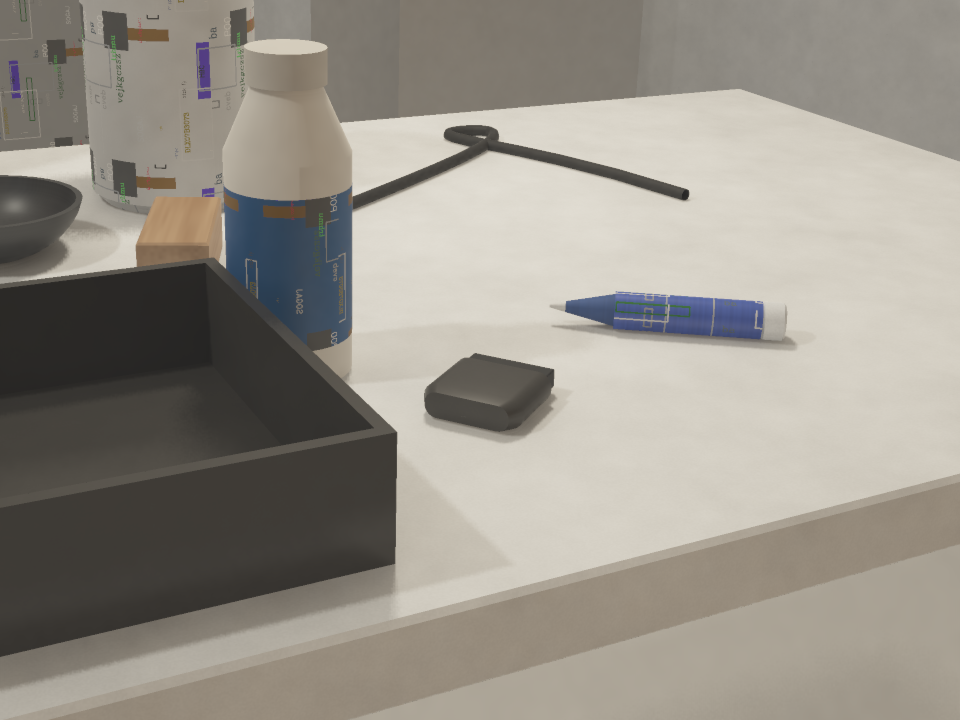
- delta depth the marker near x=683, y=314 vs the plug near x=489, y=392?
- Approx. 3.3 inches.
- Find the depth of point x=26, y=342.
- Approx. 20.4 inches.
- Tell me the distance between the camera and the bottle near x=292, y=197.
- Approx. 20.2 inches.
- What's the distance from my viewpoint to point x=724, y=399?
- Approx. 21.6 inches.
- How far from the camera would you say point x=825, y=665 is?
- Approx. 65.5 inches.
- How far does the camera sit from point x=184, y=703?
- Approx. 14.7 inches.
